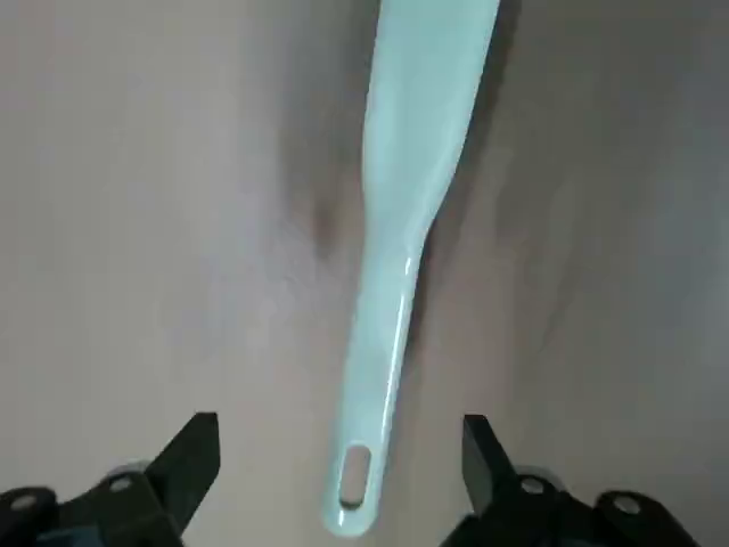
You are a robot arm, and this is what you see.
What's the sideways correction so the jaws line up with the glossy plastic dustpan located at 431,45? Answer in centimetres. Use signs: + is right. +3.0
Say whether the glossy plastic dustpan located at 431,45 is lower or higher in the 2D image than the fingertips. higher
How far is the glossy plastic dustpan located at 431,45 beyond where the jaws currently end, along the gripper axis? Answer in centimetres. 1.0
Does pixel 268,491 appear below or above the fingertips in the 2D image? below
